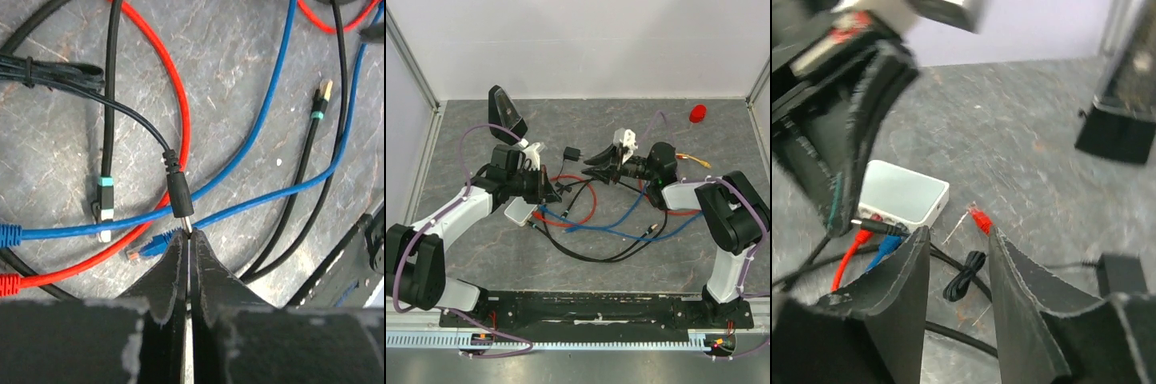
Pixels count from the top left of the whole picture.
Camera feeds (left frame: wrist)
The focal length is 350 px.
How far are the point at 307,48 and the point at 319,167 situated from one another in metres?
0.13

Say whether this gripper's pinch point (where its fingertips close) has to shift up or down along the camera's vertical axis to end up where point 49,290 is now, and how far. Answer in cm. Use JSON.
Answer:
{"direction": "down", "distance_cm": 4.1}

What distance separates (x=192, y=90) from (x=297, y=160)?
0.15 meters

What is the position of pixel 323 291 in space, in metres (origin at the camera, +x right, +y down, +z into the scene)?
(0.162, 0.123, 0.424)

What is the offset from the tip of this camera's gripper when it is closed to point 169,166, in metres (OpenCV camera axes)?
(-0.008, -0.029, -0.014)

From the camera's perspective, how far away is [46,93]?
0.677ft

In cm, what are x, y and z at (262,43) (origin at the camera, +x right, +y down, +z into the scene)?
(6.3, -13.3, 31.0)

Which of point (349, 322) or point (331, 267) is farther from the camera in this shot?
point (331, 267)

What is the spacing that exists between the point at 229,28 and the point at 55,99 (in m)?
0.16

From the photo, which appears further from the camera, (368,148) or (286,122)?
(368,148)

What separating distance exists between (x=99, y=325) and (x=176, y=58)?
9.94 inches

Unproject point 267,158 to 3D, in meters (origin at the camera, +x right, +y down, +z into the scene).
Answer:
(0.073, -0.032, 0.333)

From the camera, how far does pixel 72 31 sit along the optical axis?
0.691 feet

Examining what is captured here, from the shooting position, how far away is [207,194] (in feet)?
0.96

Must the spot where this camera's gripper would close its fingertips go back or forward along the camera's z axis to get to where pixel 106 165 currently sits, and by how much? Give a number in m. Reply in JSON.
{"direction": "forward", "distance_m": 0.072}

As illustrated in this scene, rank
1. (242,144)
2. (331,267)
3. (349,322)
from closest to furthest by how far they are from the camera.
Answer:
(349,322) < (242,144) < (331,267)

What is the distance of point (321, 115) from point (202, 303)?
1.059ft

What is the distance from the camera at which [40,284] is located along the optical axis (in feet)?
0.66

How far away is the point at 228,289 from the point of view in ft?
0.27

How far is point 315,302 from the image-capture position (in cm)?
41.6

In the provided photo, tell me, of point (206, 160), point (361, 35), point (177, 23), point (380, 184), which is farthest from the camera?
point (380, 184)

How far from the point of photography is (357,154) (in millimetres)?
436

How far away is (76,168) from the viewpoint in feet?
0.73

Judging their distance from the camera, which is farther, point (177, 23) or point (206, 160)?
point (206, 160)

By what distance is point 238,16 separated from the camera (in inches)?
11.41

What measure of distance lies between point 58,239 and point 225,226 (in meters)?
0.14

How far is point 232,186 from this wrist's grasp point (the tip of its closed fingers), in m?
0.17
